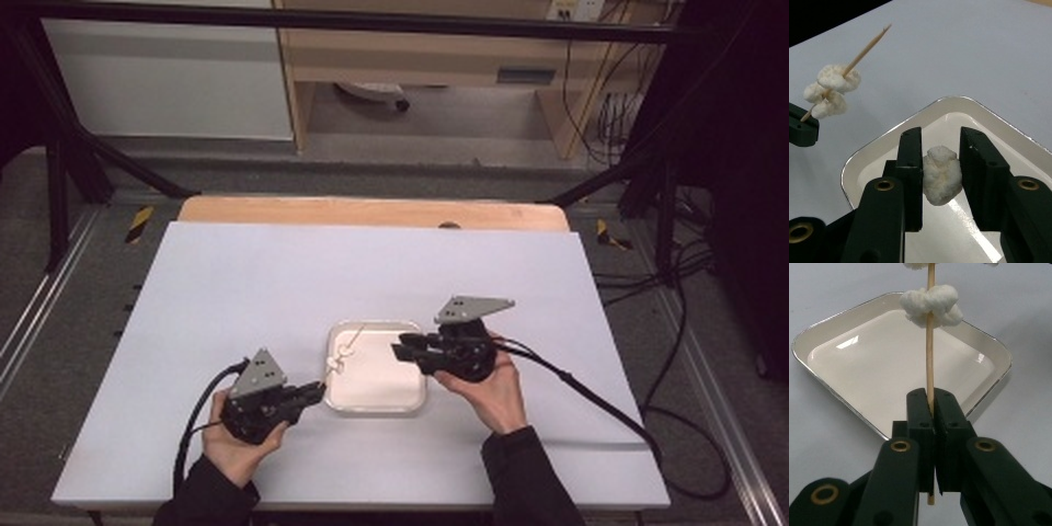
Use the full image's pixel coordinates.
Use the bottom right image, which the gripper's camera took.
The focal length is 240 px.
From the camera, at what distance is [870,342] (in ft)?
0.735

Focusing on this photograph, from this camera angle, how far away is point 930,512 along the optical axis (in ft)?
0.458

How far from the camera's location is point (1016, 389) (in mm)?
220

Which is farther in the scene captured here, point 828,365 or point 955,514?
point 828,365

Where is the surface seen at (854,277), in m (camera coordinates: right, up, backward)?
(-0.087, 0.153, -0.304)

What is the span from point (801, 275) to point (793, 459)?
0.250 m

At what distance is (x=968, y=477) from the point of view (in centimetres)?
7.3

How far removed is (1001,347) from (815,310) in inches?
7.61

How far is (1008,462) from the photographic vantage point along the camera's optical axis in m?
0.065

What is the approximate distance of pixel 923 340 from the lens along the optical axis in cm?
24.0

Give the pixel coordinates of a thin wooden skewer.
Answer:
(929, 366)

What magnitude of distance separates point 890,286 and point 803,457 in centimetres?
24.3

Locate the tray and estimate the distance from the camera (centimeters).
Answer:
[802,345], 19.1 centimeters

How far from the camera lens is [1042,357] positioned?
10.16 inches

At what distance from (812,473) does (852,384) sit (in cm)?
7.5

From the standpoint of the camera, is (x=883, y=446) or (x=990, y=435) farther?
(x=990, y=435)

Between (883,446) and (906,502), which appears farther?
(883,446)

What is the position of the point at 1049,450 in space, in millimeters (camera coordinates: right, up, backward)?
(95, -42, -183)

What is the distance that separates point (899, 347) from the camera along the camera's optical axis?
22.6cm
